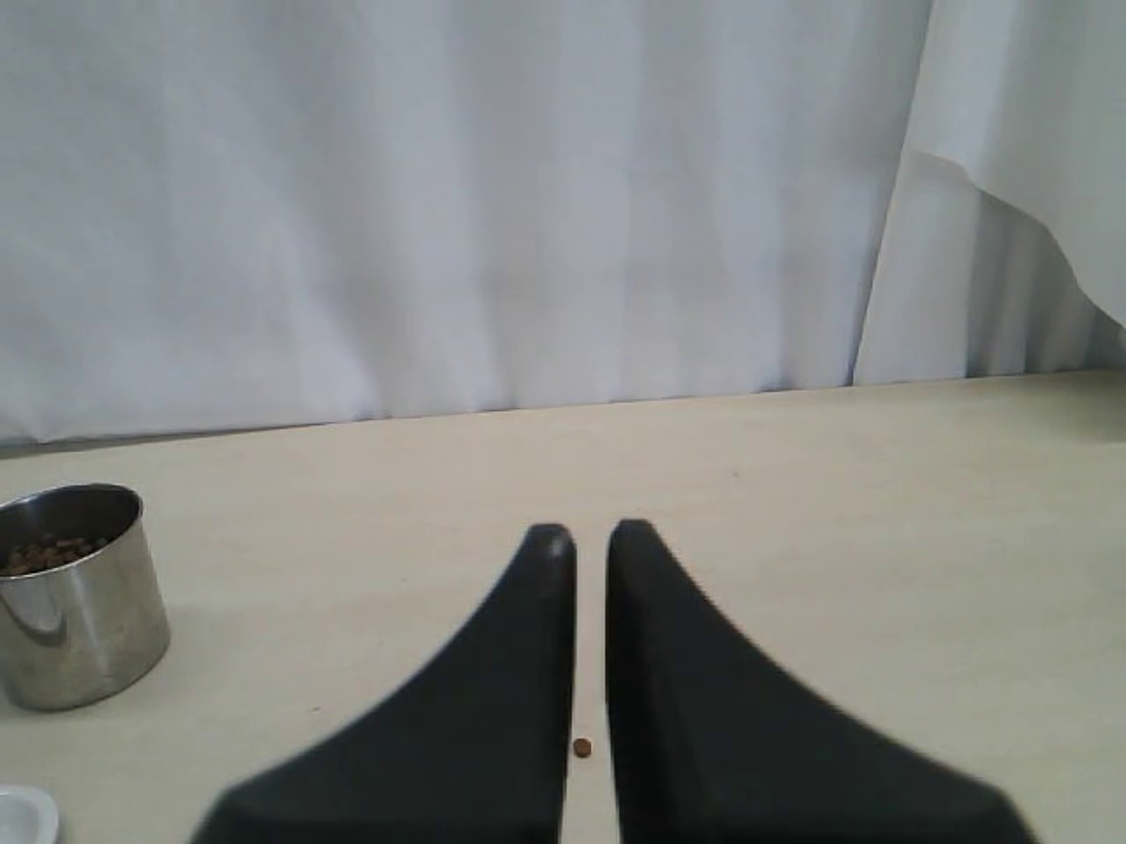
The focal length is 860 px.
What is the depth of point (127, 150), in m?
0.597
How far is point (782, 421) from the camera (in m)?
0.674
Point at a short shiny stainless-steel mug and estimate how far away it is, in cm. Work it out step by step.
Location: (83, 623)
Opposite edges: (85, 486), (85, 702)
Apparent size = 702 − 486 = 216 px
True size ≈ 11.0 cm
Distance from the camera = focal length × true size ÷ apparent size = 860 × 11.0 ÷ 216 = 43.8 cm
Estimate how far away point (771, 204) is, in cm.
65.5
